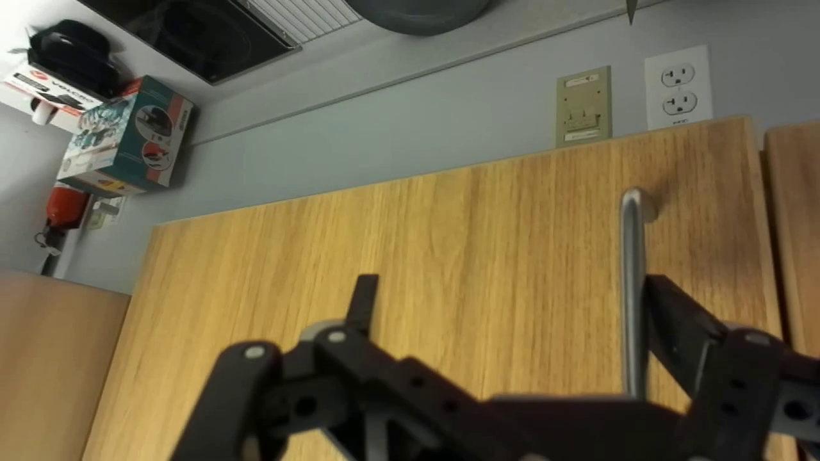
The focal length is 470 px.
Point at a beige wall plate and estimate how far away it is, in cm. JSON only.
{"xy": [583, 105], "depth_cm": 64.5}
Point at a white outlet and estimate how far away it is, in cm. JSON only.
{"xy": [678, 89], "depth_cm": 58.2}
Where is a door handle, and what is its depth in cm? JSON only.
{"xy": [633, 301], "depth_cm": 15.9}
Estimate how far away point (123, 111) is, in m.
1.099
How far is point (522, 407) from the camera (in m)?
0.093
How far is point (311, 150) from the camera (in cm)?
95.9
